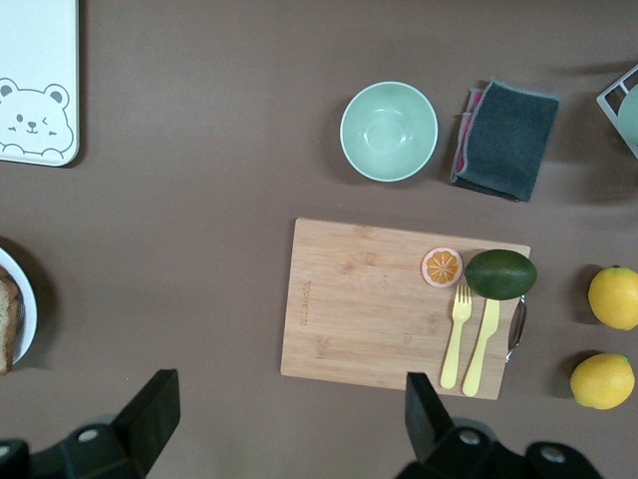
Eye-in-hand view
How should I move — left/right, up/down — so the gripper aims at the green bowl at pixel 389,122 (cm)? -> Right: 10.4 cm, up: 17.5 cm.
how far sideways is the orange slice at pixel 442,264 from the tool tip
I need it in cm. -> Right: 18.2 cm.
